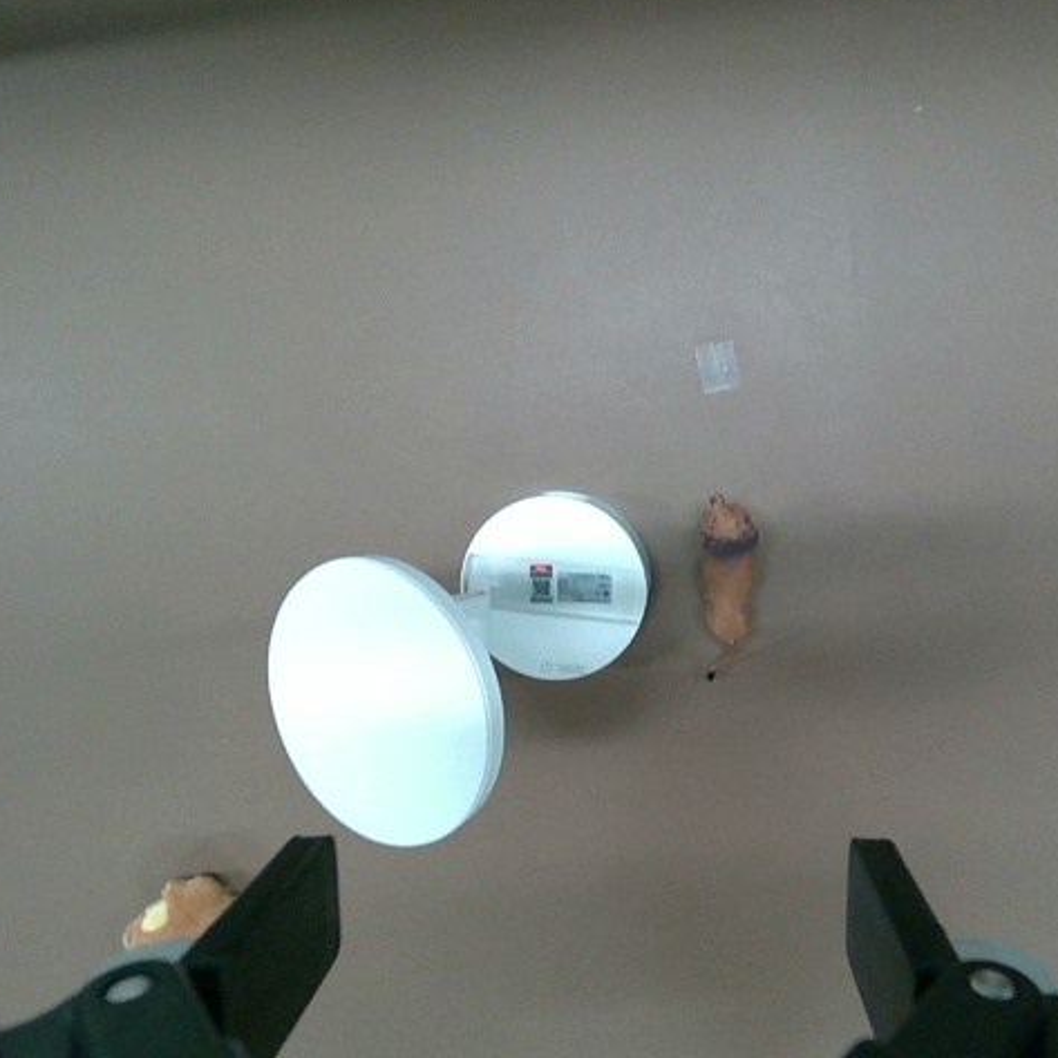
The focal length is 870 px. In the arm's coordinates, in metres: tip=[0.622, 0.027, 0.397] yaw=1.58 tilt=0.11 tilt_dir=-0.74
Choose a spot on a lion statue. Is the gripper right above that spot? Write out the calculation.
Lion statue: at (732, 596)
Where the gripper would land: (681, 523)
Offset right in the picture: about 0.032 m
Offset up in the picture: about -0.034 m
Picture right, in the arm's axes = (cos(yaw), sin(yaw)) = (cos(1.58), sin(1.58)) = (-0.009, 1.000)
Picture up, in the arm's axes = (-sin(yaw), cos(yaw)) = (-1.000, -0.009)
Move = offset right * picture right + offset up * picture up = 0.032 * (-0.009, 1.000) + (-0.034) * (-1.000, -0.009) = (0.034, 0.032) m
Target = tip + move = (0.622, 0.027) + (0.034, 0.032) = (0.656, 0.059) m
Length of the move = sqrt(0.034^2 + 0.032^2) = 0.047 m
Lined up (within 0.02 m)? 0.047 >= 0.02, so no
